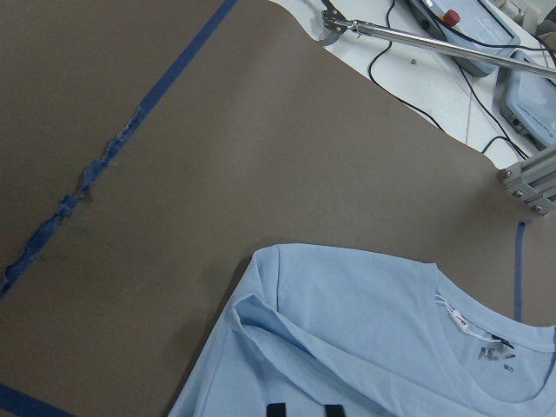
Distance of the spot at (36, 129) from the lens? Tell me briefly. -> 10.6 in or so.
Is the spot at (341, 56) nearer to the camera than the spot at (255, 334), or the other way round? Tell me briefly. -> The spot at (255, 334) is the nearer one.
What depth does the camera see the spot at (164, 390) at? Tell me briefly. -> About 9.5 in.
